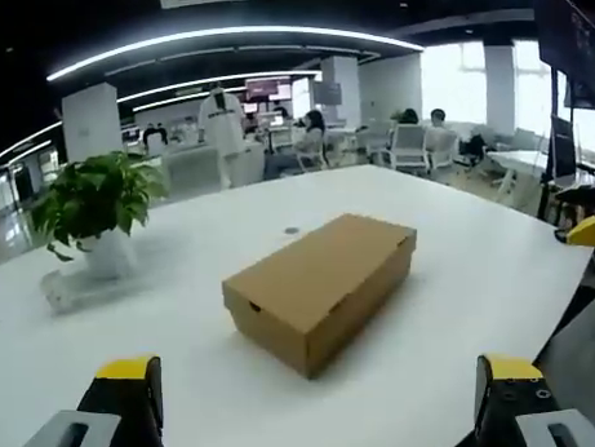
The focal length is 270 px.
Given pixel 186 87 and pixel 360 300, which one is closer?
pixel 360 300

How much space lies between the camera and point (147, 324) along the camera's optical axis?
1.341 feet

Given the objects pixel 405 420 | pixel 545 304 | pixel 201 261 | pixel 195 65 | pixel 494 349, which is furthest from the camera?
pixel 195 65

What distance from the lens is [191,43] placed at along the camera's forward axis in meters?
4.041

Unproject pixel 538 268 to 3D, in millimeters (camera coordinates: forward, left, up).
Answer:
(417, -523, -86)

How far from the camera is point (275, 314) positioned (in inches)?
11.41

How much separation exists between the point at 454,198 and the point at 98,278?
1.124m

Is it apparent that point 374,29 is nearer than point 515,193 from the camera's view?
No

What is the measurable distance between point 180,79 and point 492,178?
7.075m

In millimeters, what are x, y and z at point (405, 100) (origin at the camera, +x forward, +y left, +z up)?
(5678, -2507, 2975)

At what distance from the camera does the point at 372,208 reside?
805 millimetres

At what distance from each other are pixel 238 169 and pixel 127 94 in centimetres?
482.8

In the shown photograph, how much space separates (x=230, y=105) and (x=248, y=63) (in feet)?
14.519

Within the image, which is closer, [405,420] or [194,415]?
[405,420]

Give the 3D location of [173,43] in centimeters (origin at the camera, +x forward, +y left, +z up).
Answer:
(379.7, 228.2, 328.5)

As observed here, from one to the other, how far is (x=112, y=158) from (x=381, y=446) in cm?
65.7

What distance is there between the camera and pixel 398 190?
0.958m

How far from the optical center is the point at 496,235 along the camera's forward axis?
0.572 meters

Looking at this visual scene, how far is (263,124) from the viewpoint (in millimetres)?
3562

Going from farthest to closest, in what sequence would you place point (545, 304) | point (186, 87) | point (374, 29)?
point (186, 87) → point (374, 29) → point (545, 304)

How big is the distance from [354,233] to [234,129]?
104.31 inches

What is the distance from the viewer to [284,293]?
323 millimetres

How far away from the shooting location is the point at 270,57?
19.449 ft
